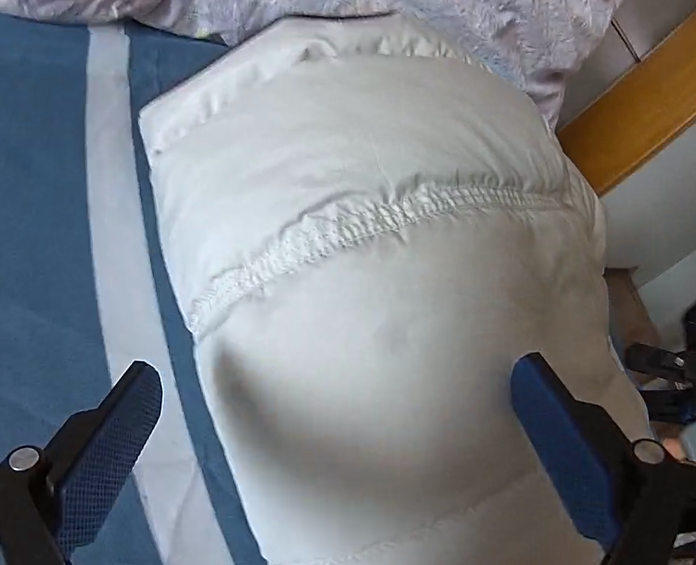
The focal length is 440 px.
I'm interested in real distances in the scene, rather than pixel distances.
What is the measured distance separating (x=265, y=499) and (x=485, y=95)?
0.587 feet

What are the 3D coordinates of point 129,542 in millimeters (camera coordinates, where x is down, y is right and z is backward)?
(100, -80, -131)

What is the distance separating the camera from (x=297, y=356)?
0.13 meters

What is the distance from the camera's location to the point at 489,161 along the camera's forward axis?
15.6cm

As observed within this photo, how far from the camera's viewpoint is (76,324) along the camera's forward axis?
0.16 meters

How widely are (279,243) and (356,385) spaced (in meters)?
0.05

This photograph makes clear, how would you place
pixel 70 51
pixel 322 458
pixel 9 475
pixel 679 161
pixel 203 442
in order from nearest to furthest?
pixel 9 475
pixel 322 458
pixel 203 442
pixel 70 51
pixel 679 161

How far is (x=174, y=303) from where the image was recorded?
7.65 inches

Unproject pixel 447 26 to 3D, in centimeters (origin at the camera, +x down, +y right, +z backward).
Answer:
(-22.6, 9.1, -34.1)

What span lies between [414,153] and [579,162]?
1571mm

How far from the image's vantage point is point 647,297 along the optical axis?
3.75 metres

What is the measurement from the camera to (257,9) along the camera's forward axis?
28.4cm

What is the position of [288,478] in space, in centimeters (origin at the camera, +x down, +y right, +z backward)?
(5.8, -1.7, -12.2)

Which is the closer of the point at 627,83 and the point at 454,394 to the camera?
the point at 454,394

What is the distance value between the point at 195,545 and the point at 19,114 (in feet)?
0.74

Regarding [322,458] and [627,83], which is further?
[627,83]

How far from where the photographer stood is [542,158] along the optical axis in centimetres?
17.2

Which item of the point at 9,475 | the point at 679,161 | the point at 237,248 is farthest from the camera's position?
the point at 679,161

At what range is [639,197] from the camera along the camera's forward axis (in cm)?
155.1

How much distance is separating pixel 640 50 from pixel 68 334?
5.716 feet

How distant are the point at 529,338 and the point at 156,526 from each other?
0.15 metres

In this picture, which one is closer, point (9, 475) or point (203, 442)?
point (9, 475)

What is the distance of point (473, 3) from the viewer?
331 millimetres
